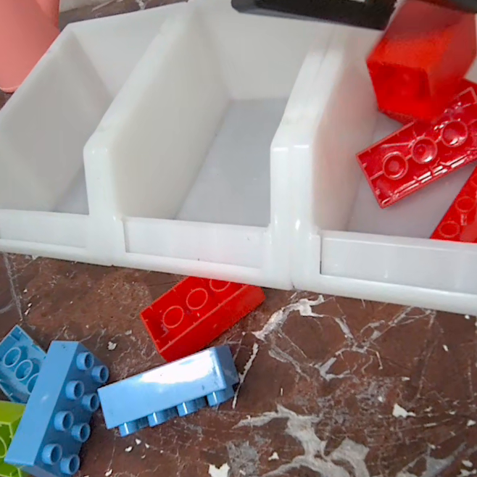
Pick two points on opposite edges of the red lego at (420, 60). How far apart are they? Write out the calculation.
Physical size: about 5.2 cm
Opposite edges: (378, 42), (464, 80)
Size in pixels = sqrt((464 - 378)^2 + (80 - 42)^2) = 94 px
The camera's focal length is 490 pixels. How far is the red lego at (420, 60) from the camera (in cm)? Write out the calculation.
Depth = focal length * physical size / size in pixels = 490 * 5.2 / 94 = 27.1 cm
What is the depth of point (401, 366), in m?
0.233
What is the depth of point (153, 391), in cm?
23.6
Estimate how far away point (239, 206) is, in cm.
32.8
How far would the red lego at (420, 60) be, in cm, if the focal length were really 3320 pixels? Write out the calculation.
Depth = focal length * physical size / size in pixels = 3320 * 5.2 / 94 = 183.7 cm
